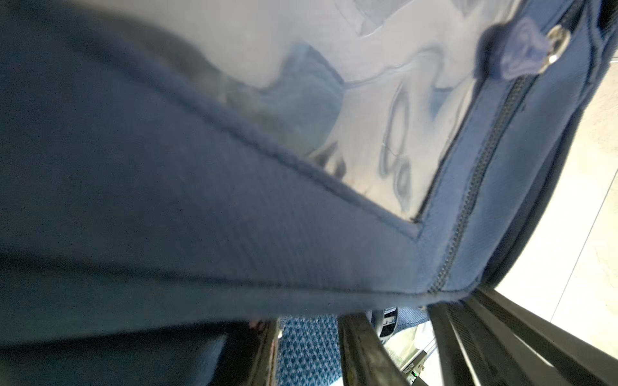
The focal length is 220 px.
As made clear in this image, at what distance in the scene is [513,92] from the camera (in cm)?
8.1

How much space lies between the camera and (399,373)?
6.1cm

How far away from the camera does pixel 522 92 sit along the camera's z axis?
0.082 meters

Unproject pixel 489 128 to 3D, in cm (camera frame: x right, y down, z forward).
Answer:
(6.9, -2.0, 8.2)

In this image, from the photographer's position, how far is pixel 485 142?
83 mm

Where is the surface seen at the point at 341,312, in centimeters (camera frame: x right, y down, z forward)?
(1.2, 4.5, 8.1)

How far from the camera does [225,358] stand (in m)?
0.064

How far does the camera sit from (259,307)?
67mm

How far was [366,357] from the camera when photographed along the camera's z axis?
0.064m

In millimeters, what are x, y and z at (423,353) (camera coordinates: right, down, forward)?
(234, 320, 438)

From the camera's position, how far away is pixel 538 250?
0.539 m

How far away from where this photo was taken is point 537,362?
9.2cm
